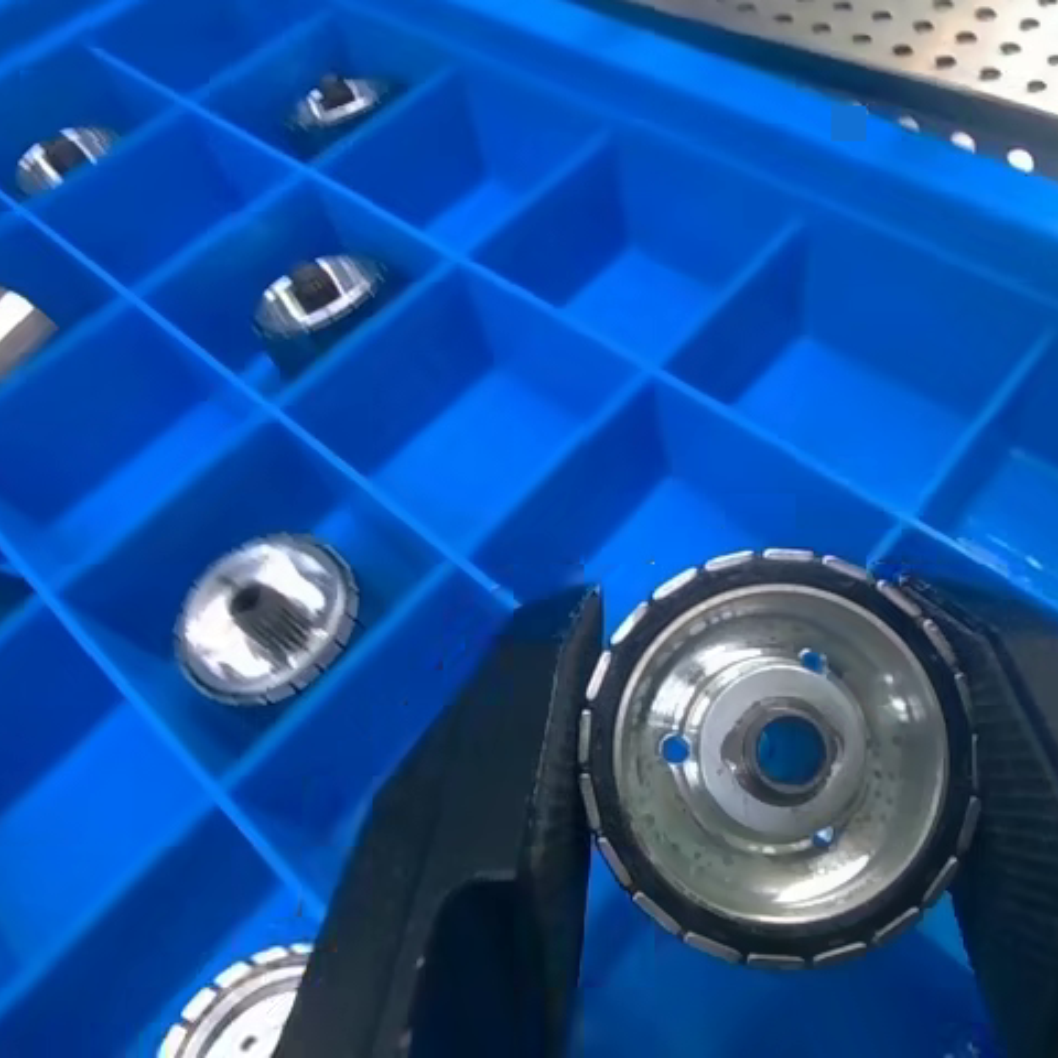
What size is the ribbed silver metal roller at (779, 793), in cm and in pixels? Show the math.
Real span ≈ 3.8 cm
Opposite edges: (755, 551), (796, 965)
Span in the image = √((796 − 755)² + (965 − 551)²) = 416 px
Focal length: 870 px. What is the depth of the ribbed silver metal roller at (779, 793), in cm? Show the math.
Distance from the camera = focal length × real span ÷ span in the image = 870 × 3.8 ÷ 416 = 7.9 cm
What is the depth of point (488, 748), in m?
0.073
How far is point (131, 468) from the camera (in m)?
0.207
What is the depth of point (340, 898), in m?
0.063
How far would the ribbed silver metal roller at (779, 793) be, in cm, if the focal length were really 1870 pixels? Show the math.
Distance from the camera = focal length × real span ÷ span in the image = 1870 × 3.8 ÷ 416 = 17.1 cm
